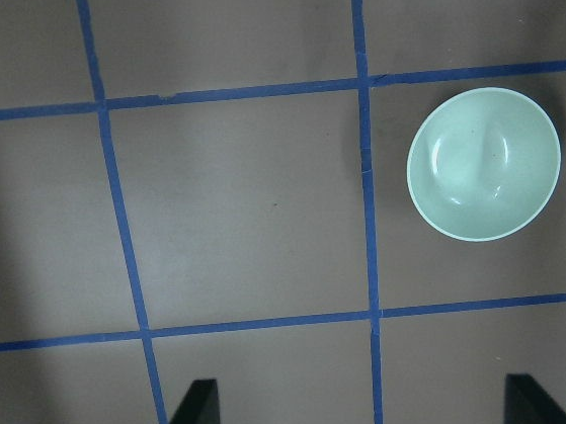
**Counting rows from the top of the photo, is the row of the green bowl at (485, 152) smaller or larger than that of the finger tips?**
Smaller.

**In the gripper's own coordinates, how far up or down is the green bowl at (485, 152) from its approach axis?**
Up 3.4 inches.

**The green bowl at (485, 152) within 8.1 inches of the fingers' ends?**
No.

